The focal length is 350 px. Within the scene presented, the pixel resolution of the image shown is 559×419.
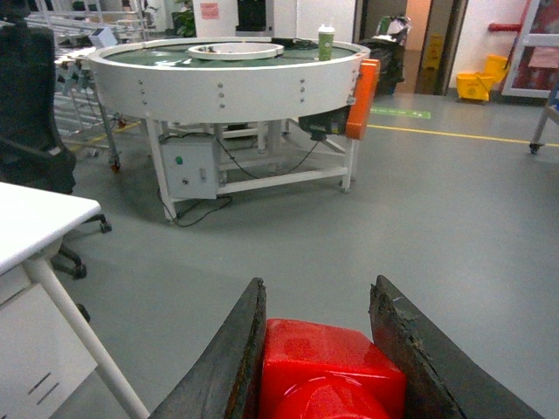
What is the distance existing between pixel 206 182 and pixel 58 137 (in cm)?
68.6

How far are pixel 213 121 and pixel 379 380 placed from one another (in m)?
1.66

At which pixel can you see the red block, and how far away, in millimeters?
[327,375], 71 millimeters

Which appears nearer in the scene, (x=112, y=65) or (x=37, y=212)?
(x=37, y=212)

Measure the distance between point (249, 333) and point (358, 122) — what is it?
1979 mm

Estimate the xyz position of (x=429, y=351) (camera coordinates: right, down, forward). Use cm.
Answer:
(2.9, 2.7, 6.9)

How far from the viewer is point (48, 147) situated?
1.50 metres

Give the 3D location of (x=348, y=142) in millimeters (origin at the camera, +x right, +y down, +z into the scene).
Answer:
(404, -467, 2172)

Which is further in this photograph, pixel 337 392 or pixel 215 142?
pixel 215 142

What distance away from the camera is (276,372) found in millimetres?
73

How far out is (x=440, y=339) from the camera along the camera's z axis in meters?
0.07

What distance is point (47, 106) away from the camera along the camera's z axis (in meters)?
1.51

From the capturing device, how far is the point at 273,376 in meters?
0.07

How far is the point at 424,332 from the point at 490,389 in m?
0.01

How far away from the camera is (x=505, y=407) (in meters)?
0.06

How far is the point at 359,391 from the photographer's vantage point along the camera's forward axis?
0.07 meters

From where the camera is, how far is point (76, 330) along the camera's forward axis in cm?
80.7

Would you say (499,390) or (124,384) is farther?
(124,384)
